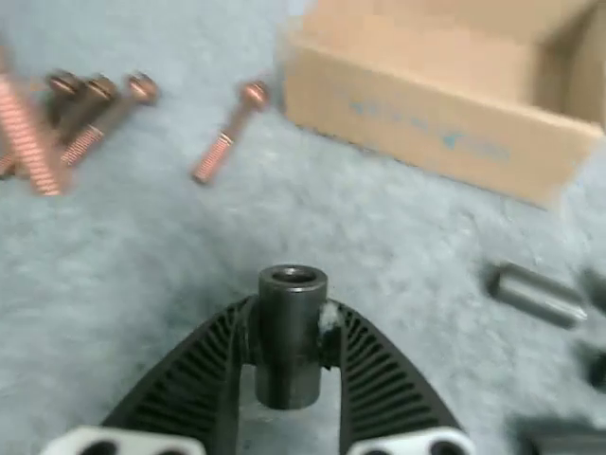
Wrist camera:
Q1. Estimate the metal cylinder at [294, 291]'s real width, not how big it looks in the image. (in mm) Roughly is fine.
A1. 16

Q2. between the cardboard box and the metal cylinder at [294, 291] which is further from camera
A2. cardboard box

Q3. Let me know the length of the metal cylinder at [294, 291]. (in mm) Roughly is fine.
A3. 39

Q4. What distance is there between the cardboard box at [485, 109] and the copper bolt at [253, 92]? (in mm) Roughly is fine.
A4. 130

